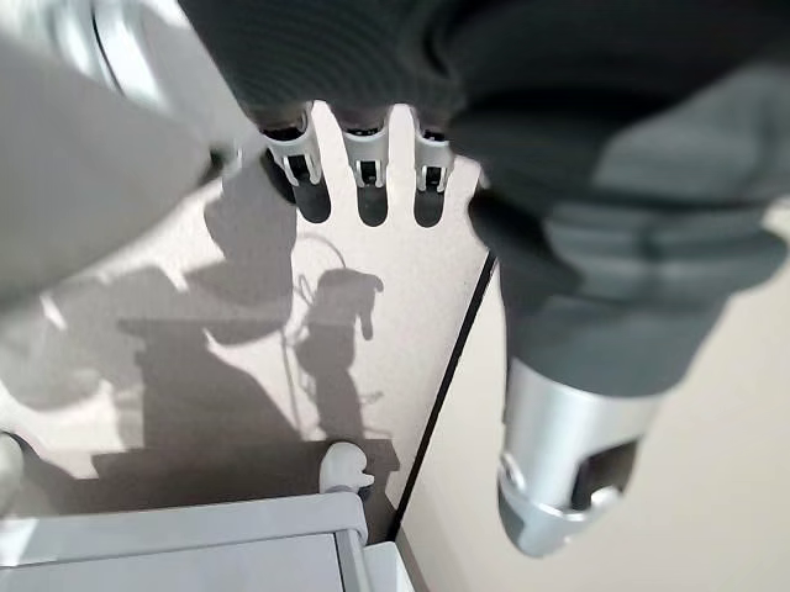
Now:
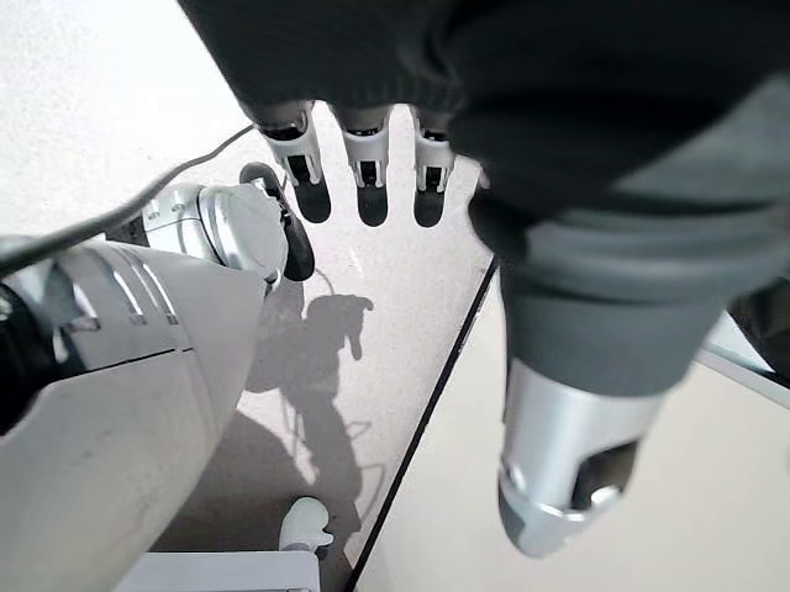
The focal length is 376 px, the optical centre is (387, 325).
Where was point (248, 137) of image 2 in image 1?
hidden
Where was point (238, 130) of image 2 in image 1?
hidden
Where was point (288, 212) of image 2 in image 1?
hidden
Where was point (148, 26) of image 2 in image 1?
out of view
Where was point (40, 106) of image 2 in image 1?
out of view
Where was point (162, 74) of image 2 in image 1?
out of view
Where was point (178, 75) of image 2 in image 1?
out of view
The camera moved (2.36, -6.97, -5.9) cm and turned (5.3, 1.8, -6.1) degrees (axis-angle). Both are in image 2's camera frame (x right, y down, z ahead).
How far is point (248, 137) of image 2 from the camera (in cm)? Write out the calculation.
Same point in image 1: hidden, so can't triangulate
Depth ≈ 59.2 cm
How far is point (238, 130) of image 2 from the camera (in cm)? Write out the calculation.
Same point in image 1: hidden, so can't triangulate
Depth ≈ 58.7 cm
